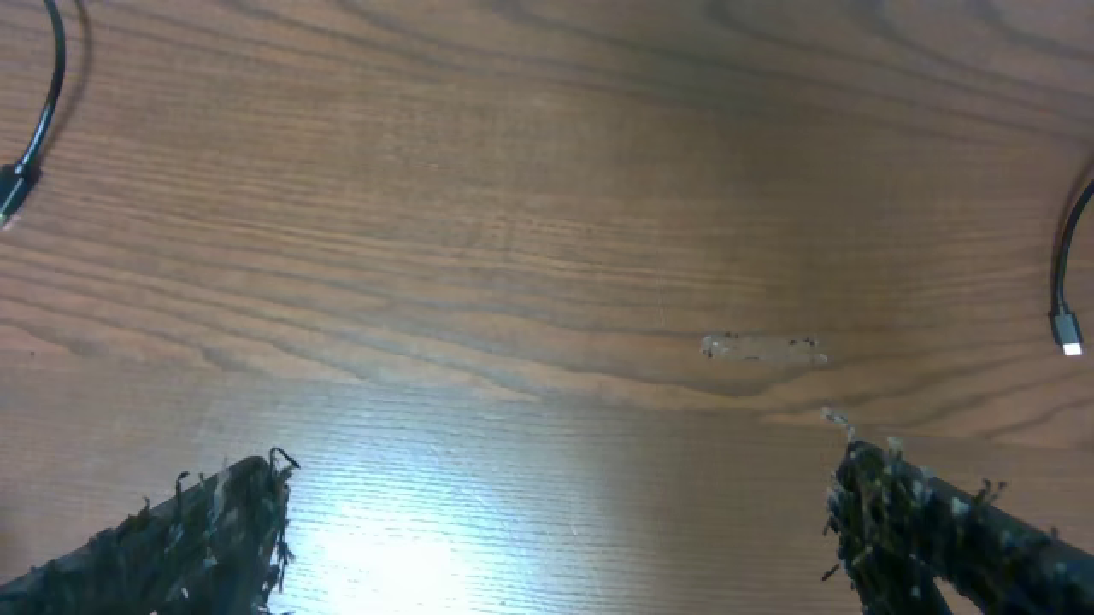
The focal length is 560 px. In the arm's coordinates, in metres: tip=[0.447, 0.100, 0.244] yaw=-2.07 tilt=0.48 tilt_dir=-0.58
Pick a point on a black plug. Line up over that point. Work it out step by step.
Black plug: pixel (24, 180)
Going straight down, the gripper lands at: (526, 382)
Gap right in the picture ~ -0.304 m
Gap up in the picture ~ 0.121 m
Picture right, in the arm's axes = (cos(yaw), sin(yaw)) = (cos(-2.07), sin(-2.07)) = (-0.479, -0.878)
Picture up, in the arm's axes = (-sin(yaw), cos(yaw)) = (0.878, -0.479)
Move = gap right * picture right + gap up * picture up = -0.304 * (-0.479, -0.878) + 0.121 * (0.878, -0.479) = (0.252, 0.209) m
Target = tip + move = (0.447, 0.100) + (0.252, 0.209) = (0.699, 0.309) m
Length of the move = sqrt(0.252**2 + 0.209**2) = 0.327 m
Lined up before the move (within 0.02 m)? 0.327 >= 0.02, so no
